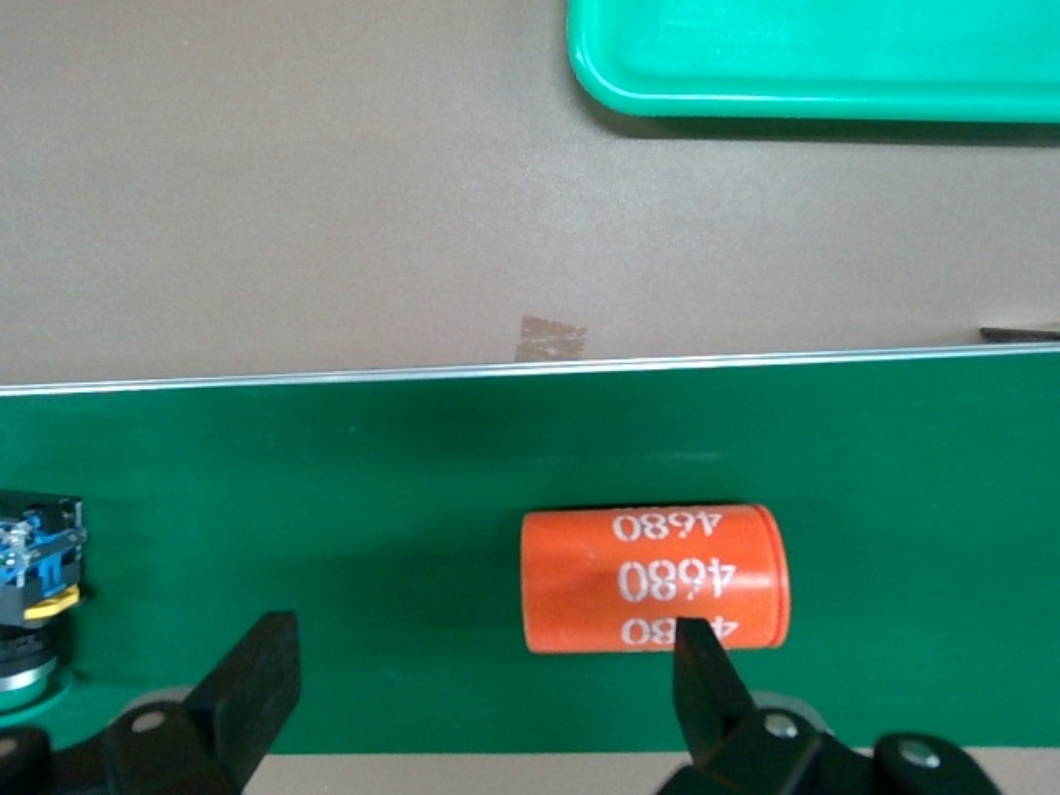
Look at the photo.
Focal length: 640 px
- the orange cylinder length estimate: 0.082 metres
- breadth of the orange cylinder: 0.044 metres
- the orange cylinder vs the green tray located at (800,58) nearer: the orange cylinder
